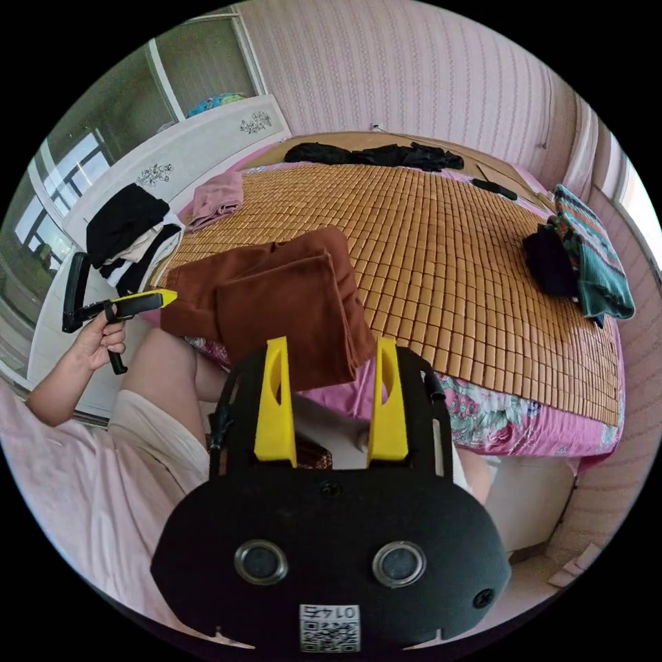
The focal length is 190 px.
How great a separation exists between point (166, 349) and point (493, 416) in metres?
0.723

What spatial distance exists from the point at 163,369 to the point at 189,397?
9.2 cm

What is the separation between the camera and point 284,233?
494 mm

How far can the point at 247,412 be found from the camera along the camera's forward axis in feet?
0.234

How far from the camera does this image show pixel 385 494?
0.137 feet

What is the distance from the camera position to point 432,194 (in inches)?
19.32

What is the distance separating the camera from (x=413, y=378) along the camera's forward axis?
0.085 m

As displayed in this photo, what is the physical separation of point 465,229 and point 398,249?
0.736ft

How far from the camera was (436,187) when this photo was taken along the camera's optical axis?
1.697ft

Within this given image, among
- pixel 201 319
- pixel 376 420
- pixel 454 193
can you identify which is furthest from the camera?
pixel 454 193

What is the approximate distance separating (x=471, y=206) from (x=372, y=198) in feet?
1.107

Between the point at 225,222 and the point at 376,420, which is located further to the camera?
the point at 225,222

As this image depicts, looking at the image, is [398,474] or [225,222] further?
[225,222]

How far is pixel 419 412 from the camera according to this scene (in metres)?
0.070

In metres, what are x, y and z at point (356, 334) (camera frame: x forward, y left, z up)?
(0.305, -0.039, 0.006)

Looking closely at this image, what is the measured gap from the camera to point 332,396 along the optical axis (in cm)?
31.1

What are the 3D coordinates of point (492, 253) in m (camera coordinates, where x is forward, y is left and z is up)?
(0.368, -0.411, 0.217)

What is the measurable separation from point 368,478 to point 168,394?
0.445m

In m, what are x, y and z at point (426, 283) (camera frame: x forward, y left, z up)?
(0.366, -0.196, 0.113)

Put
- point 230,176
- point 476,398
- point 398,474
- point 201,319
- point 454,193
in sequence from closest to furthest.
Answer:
point 398,474
point 476,398
point 201,319
point 454,193
point 230,176

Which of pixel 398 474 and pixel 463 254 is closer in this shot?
pixel 398 474

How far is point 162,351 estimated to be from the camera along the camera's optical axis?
0.374 metres

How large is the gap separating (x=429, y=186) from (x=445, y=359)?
643mm
